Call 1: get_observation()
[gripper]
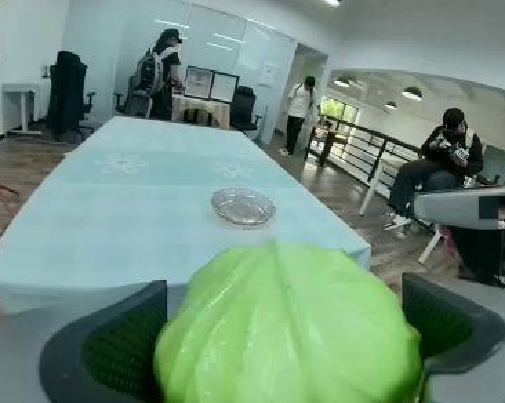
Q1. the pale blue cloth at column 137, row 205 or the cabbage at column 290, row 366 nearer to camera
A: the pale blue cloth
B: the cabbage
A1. B: the cabbage

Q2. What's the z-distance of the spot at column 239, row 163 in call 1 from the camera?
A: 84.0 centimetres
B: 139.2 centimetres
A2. A: 84.0 centimetres

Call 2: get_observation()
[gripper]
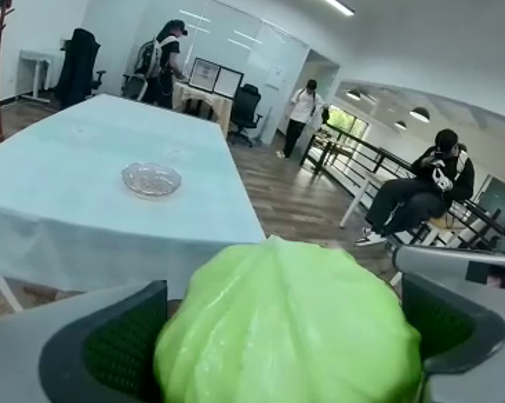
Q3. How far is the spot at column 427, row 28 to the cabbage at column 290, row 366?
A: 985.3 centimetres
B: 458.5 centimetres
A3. B: 458.5 centimetres

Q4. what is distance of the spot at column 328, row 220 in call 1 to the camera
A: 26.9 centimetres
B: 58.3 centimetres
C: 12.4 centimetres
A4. B: 58.3 centimetres

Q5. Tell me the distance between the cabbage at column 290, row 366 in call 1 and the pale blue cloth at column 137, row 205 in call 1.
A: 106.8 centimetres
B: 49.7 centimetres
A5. B: 49.7 centimetres

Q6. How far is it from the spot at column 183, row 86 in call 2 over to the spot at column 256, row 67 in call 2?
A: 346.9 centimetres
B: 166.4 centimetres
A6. B: 166.4 centimetres

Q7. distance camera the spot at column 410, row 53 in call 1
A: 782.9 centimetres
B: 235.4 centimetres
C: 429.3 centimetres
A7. B: 235.4 centimetres

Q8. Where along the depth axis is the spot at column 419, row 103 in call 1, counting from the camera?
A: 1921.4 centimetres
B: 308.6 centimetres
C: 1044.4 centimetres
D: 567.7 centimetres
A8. B: 308.6 centimetres

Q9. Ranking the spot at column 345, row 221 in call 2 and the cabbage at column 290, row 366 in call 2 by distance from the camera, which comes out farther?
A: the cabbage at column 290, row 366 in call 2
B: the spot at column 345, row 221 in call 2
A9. B: the spot at column 345, row 221 in call 2

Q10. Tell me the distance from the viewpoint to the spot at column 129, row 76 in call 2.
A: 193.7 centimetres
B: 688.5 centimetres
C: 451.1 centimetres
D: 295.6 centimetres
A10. D: 295.6 centimetres

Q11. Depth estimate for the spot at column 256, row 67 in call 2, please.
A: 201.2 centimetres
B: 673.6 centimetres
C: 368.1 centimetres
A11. C: 368.1 centimetres

